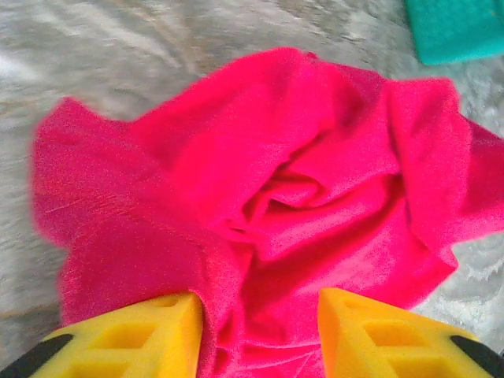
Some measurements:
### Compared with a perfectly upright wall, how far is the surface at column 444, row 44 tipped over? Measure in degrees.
18°

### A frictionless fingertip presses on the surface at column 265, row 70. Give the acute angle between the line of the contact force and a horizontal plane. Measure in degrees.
63°

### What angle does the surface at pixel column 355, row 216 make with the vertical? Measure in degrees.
55°

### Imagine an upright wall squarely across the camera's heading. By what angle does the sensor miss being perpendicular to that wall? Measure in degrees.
31°

